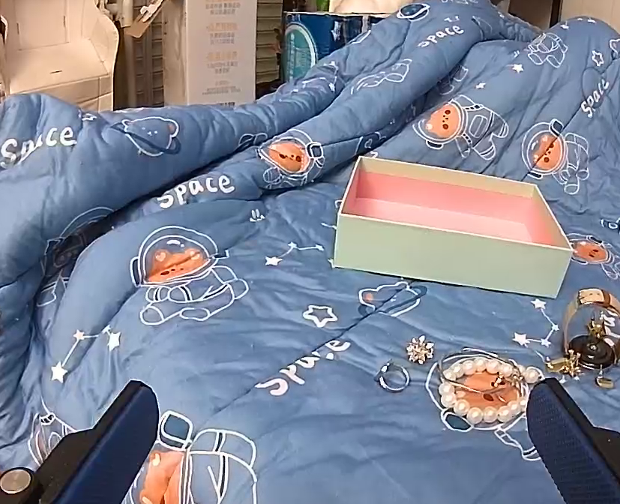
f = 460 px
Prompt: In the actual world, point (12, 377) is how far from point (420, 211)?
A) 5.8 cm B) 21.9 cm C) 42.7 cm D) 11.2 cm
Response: C)

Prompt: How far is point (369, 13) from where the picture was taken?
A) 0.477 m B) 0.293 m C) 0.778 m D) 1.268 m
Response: C)

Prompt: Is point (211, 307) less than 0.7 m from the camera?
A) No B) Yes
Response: B)

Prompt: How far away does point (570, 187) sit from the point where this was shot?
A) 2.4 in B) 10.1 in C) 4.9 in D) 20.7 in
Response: D)

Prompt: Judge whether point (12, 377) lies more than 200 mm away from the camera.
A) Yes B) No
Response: A)

